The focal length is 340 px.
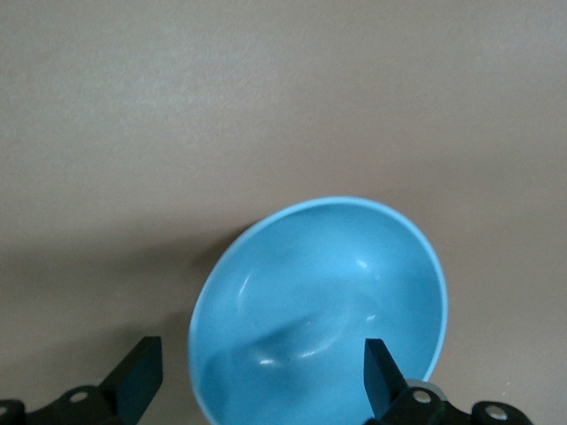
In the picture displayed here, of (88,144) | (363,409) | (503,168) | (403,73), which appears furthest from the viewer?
(503,168)

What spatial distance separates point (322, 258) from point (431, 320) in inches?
2.72

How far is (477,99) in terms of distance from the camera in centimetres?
23.4

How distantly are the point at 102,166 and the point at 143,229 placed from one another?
38 mm

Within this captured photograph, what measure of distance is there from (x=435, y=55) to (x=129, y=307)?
0.242 meters

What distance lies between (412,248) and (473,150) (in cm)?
10.9

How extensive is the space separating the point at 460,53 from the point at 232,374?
9.63 inches

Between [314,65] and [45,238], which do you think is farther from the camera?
[314,65]

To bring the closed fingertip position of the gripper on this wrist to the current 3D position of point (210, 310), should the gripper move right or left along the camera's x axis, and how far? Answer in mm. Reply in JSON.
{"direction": "left", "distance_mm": 27}

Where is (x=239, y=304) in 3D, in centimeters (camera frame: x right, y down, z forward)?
(-2.6, 4.9, 19.0)

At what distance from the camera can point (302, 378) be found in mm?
208

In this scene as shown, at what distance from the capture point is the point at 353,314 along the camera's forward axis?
0.704 feet

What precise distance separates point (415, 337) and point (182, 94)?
0.612 ft

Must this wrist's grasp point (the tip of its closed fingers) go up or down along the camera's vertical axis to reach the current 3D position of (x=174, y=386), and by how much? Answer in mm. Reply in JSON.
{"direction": "down", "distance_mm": 39}

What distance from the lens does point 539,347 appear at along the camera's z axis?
286 millimetres

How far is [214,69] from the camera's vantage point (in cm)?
18.4

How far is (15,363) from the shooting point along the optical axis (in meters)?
0.176

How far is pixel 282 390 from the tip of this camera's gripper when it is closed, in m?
0.053

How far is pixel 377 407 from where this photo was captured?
0.411 ft

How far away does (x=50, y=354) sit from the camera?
0.180 m

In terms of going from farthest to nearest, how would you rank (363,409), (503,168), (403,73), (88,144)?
1. (503,168)
2. (403,73)
3. (363,409)
4. (88,144)

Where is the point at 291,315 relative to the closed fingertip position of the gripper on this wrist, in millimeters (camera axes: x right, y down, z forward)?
(13, -2, 44)

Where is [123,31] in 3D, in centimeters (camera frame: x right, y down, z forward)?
(-8.1, -9.2, 17.0)

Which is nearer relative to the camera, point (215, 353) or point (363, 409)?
point (215, 353)

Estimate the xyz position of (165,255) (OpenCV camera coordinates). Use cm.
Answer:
(-6.7, 2.2, 19.0)

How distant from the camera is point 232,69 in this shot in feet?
0.613
